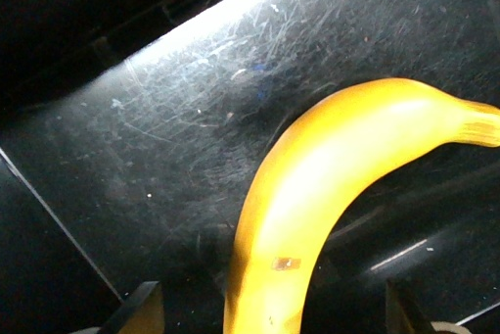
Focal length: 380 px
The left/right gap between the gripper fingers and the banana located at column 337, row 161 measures 2.4 cm to the right.
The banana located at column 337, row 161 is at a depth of 14.5 cm.
